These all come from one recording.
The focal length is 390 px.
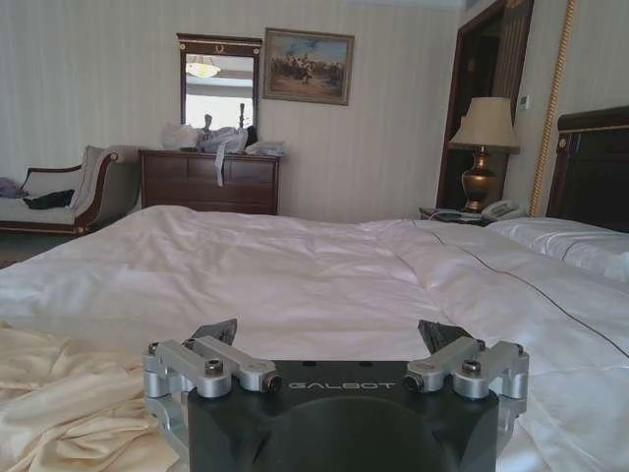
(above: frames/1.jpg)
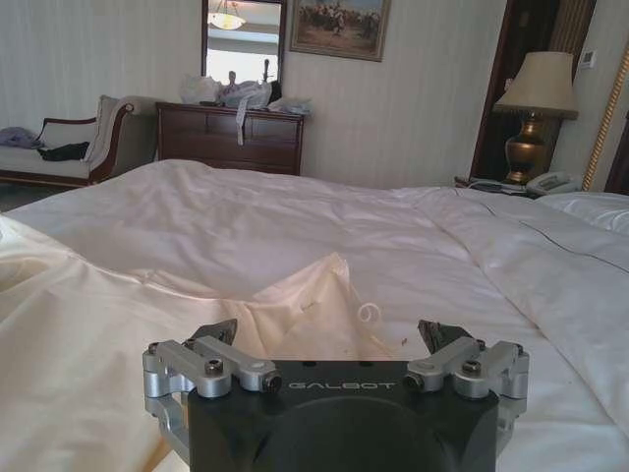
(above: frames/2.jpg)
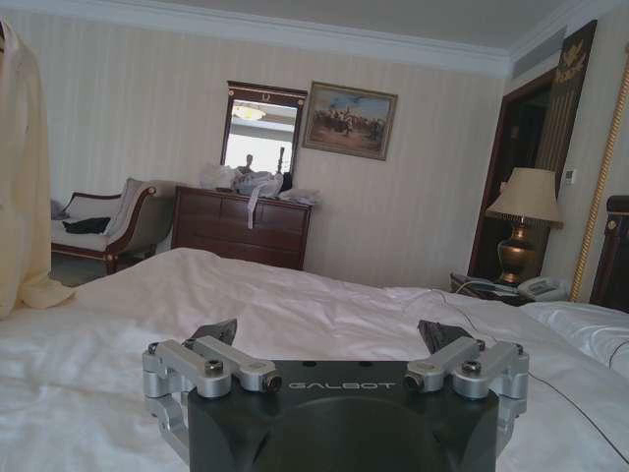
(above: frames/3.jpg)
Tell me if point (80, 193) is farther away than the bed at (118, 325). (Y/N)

Y

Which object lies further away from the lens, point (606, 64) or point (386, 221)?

Point (386, 221)

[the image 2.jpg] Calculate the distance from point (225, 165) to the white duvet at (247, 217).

2.31 m

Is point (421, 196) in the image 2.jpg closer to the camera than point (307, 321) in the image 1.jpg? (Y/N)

N

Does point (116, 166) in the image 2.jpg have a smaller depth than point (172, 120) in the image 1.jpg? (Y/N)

Y

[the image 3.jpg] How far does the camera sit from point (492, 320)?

1.31 m

